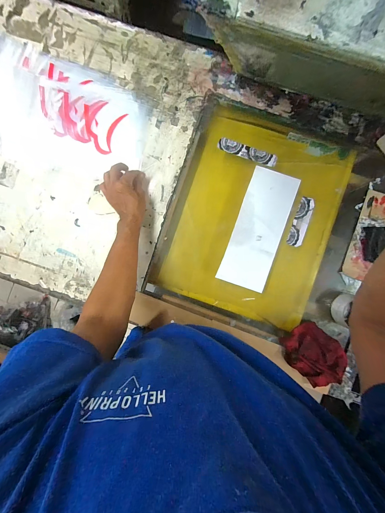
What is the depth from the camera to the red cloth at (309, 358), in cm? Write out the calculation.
Edge pixels: (286, 334), (340, 383)
Actual size across the view ≈ 17.8 cm
Size in the image = √((340 − 286)² + (383 − 334)²) = 73 px
Focal length ≈ 210 px
Depth = focal length × actual size / size in the image = 210 × 17.8 / 73 = 51.2 cm
